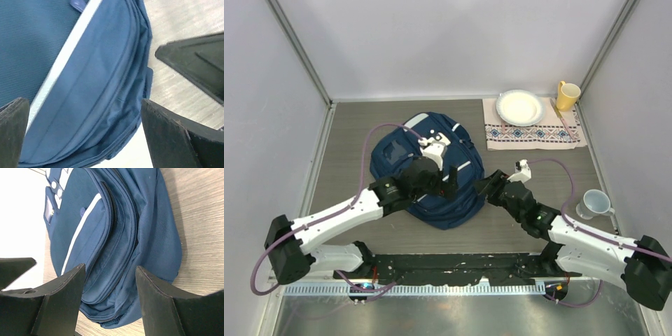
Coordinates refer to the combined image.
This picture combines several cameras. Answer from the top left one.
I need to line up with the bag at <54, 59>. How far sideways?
0.036 m to the left
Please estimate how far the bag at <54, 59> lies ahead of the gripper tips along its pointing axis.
roughly 0.080 m
